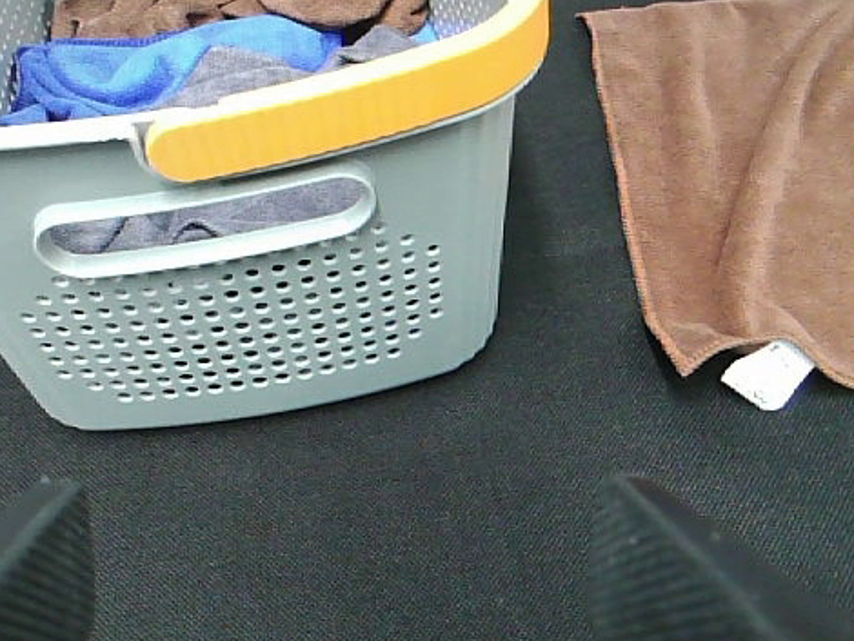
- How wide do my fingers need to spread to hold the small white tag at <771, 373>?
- About 25 mm.
